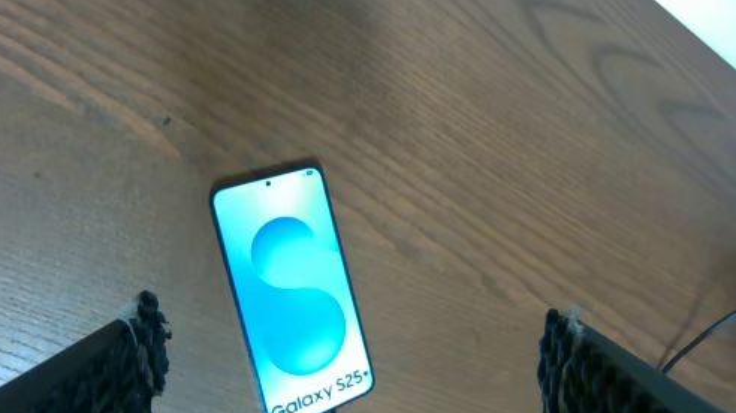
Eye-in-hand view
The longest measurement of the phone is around 15.6 cm.
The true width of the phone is 7.3 cm.
